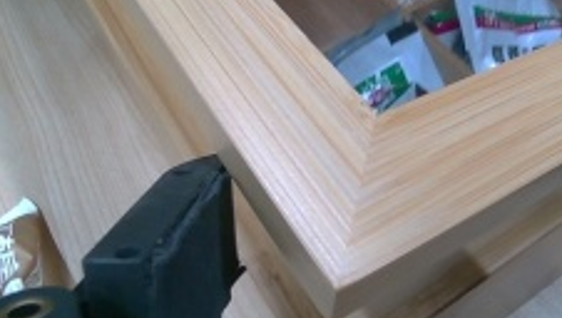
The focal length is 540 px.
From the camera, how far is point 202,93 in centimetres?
9.4

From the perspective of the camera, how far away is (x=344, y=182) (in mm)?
83

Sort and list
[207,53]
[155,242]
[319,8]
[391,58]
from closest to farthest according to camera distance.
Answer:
[155,242] → [207,53] → [391,58] → [319,8]

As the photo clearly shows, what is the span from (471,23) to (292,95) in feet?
0.310

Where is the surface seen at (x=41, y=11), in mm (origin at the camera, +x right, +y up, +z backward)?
(-125, 79, -307)

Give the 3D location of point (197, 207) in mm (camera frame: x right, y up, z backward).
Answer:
(-12, -7, -81)

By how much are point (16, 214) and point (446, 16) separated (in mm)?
181

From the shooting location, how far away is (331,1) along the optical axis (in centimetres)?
20.1

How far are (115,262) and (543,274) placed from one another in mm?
145

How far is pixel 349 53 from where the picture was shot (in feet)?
0.519

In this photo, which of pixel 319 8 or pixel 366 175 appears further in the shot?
pixel 319 8

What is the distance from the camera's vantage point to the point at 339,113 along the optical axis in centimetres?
9.1

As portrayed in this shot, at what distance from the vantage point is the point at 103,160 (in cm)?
24.4

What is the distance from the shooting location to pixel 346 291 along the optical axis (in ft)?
0.242

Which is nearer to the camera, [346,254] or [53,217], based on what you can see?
[346,254]

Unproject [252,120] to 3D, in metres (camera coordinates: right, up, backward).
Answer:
(-0.004, 0.006, -0.090)

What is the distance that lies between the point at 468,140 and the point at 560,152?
0.62 inches

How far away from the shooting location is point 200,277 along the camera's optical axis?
81 millimetres

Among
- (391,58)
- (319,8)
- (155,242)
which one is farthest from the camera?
(319,8)

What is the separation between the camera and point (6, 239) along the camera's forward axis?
20.3 cm

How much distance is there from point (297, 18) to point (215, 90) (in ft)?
0.481

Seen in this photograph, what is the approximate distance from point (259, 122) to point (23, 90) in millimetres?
218

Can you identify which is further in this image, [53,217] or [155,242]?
[53,217]
